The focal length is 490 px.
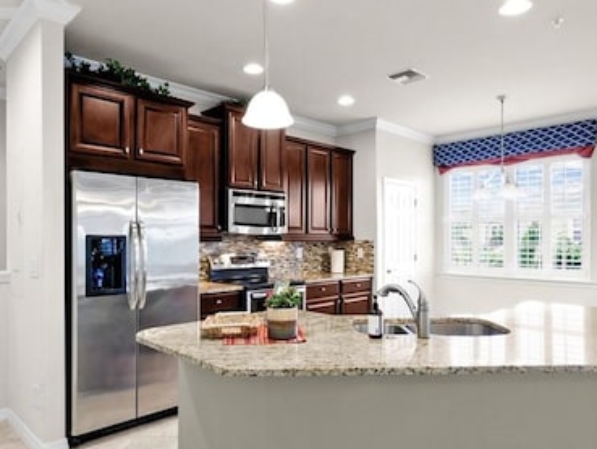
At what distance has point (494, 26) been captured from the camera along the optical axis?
3.31 m

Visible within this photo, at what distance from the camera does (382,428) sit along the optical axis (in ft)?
6.03

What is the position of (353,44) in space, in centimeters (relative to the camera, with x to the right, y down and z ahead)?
(41, -131, 364)

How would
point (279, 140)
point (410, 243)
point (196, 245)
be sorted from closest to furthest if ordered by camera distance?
point (196, 245)
point (279, 140)
point (410, 243)

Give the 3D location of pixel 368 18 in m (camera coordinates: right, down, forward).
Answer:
(0.45, -1.32, 3.20)

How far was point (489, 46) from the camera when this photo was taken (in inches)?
143

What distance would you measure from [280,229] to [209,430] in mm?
3061

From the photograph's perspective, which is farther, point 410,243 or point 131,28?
point 410,243

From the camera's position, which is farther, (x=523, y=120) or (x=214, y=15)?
(x=523, y=120)

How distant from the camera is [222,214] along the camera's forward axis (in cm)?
463

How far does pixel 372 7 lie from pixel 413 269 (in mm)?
3914

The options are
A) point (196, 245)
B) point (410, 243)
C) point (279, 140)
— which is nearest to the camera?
point (196, 245)

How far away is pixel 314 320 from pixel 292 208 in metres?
2.92

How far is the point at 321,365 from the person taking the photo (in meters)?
1.62

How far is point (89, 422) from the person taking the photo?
310 cm

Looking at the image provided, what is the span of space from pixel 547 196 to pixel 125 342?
16.2ft

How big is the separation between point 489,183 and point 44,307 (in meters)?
5.28

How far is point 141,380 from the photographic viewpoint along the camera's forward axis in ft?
11.0

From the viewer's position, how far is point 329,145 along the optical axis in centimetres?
589

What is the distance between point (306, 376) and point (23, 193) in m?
2.40

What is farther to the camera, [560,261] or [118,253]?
[560,261]

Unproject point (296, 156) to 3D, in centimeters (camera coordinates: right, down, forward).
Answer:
(-1, -73, 538)

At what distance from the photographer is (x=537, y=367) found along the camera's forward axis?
1.60 m
